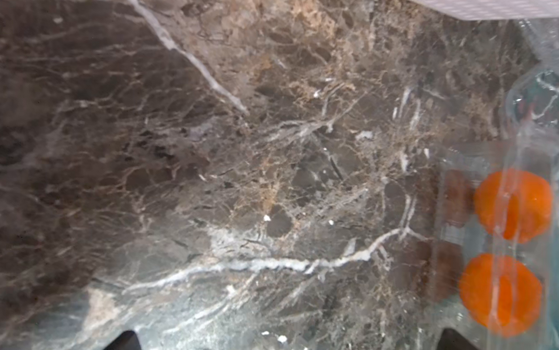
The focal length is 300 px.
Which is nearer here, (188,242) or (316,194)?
(188,242)

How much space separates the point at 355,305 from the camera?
20.1cm

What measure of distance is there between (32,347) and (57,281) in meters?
0.022

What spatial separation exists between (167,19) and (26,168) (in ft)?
0.241

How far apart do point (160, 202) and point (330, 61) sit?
11.9 centimetres

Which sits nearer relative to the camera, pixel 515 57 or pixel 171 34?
pixel 171 34

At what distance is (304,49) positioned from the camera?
0.545ft

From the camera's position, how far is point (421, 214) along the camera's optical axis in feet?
0.782

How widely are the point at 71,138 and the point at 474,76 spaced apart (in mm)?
313

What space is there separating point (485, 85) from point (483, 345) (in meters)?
0.220

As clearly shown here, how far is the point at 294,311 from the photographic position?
0.172 meters

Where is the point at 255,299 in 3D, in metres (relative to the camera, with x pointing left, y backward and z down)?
(0.012, -0.157, 0.060)

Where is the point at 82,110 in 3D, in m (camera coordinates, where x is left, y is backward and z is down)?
(0.072, -0.112, -0.022)

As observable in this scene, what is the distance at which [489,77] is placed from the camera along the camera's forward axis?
293mm

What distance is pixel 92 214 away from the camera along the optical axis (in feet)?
0.379

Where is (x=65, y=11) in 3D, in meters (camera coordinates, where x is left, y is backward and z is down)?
(0.075, -0.107, -0.054)

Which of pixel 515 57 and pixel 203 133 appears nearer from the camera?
pixel 203 133

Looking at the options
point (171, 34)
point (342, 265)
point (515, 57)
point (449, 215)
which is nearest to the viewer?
point (171, 34)

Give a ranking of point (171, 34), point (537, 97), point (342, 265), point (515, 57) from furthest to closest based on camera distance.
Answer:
point (537, 97) → point (515, 57) → point (342, 265) → point (171, 34)

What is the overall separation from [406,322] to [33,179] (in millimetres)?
248

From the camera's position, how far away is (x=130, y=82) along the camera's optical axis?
0.120 metres

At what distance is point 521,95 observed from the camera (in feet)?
1.113

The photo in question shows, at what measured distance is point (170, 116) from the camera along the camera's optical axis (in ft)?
0.423
